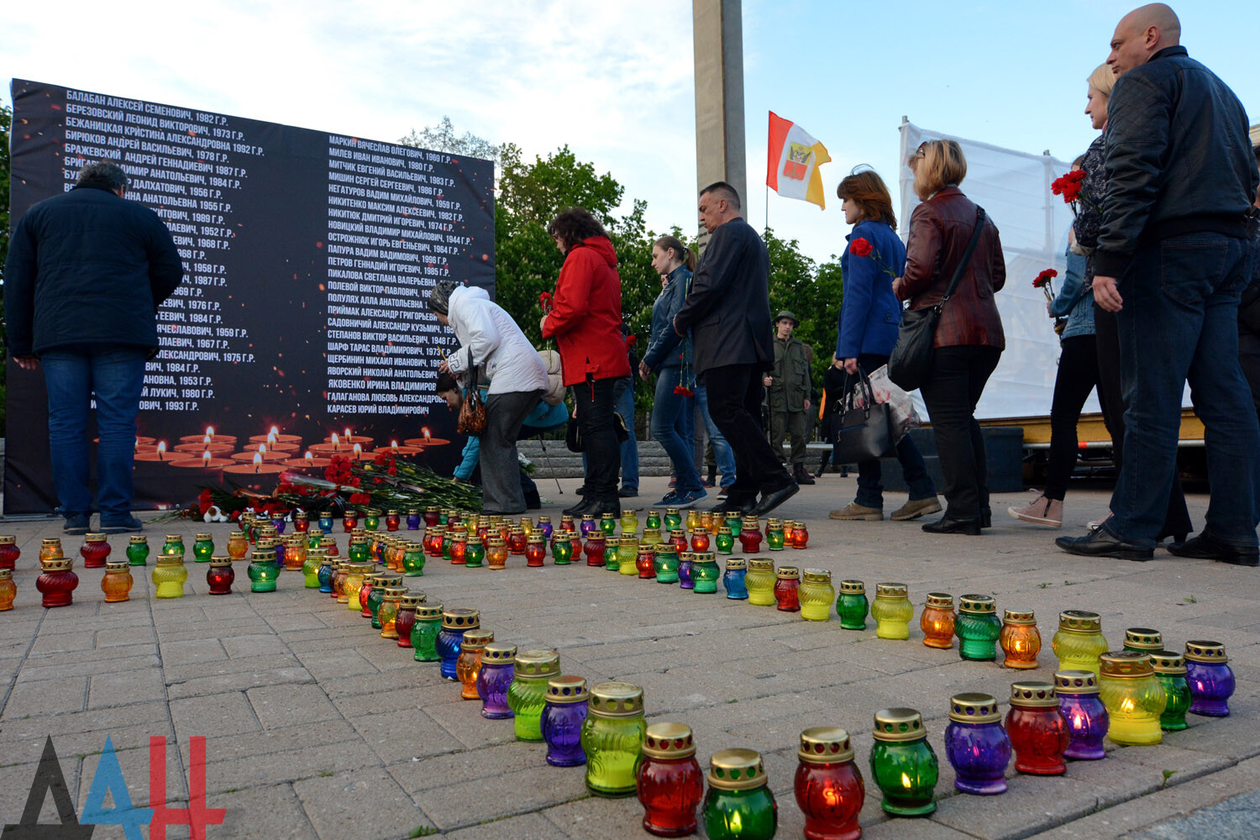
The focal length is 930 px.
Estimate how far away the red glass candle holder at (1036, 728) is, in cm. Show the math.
Edge pixels: (1036, 681), (1036, 774)
Physical size ≈ 17.8 cm
Size in pixels = 774 − 681 = 93 px
Depth = focal length × physical size / size in pixels = 930 × 17.8 / 93 = 178.0 cm
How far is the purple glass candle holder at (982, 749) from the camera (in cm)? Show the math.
Edge pixels: (977, 693), (977, 794)
Physical size ≈ 18.3 cm
Size in pixels = 794 − 693 = 101 px
Depth = focal length × physical size / size in pixels = 930 × 18.3 / 101 = 168.5 cm
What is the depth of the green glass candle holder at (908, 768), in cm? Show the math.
Edge pixels: (903, 707), (903, 816)
Physical size ≈ 18.7 cm
Size in pixels = 816 − 707 = 109 px
Depth = focal length × physical size / size in pixels = 930 × 18.7 / 109 = 159.6 cm
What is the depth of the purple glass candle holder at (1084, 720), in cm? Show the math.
Edge pixels: (1076, 669), (1090, 759)
Physical size ≈ 18.3 cm
Size in pixels = √((1090 − 1076)² + (759 − 669)²) = 91 px
Depth = focal length × physical size / size in pixels = 930 × 18.3 / 91 = 187.0 cm
